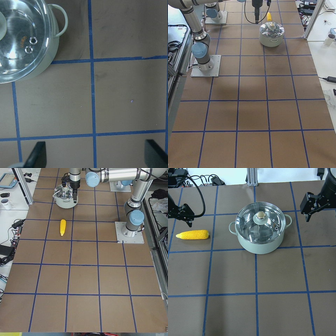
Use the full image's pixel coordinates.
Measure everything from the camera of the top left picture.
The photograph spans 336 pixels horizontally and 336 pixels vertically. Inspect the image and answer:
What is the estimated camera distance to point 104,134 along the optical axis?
523 millimetres

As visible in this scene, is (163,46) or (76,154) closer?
(163,46)

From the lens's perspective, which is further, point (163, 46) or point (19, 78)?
point (163, 46)

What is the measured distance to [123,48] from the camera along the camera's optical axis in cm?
48.7

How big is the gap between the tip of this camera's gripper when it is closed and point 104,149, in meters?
0.41

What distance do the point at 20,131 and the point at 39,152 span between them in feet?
1.43

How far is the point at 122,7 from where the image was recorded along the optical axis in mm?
470

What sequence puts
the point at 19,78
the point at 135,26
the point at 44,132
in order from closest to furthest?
the point at 19,78 < the point at 135,26 < the point at 44,132

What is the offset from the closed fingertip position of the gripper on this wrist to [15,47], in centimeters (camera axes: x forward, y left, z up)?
(23.7, 17.9, 14.9)

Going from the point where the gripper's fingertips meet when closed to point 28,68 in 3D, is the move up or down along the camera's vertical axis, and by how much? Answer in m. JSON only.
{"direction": "up", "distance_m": 0.093}

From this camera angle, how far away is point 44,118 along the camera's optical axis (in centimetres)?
51.1

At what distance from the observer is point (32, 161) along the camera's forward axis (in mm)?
112

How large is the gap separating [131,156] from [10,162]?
0.40 m

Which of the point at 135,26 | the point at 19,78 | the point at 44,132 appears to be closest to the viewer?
the point at 19,78

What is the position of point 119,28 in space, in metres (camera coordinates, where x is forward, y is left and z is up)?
(0.479, -0.104, 0.164)

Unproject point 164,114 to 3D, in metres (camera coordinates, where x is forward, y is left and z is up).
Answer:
(0.519, -0.257, -0.097)

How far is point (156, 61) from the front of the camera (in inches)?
19.48

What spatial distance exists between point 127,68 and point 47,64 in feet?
0.78

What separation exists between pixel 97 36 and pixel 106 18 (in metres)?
0.06

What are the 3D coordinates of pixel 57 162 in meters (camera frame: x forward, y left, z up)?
(0.532, 0.087, -0.257)

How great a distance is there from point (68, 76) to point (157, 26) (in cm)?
30.8

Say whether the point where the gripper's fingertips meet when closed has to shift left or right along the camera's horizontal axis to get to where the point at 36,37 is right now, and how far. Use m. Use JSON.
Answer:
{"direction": "left", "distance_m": 0.128}

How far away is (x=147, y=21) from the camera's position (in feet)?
1.57

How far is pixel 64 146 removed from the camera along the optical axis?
1.723 ft

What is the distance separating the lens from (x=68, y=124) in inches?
20.29

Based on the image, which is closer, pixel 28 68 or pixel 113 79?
pixel 28 68

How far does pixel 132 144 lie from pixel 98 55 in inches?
12.10
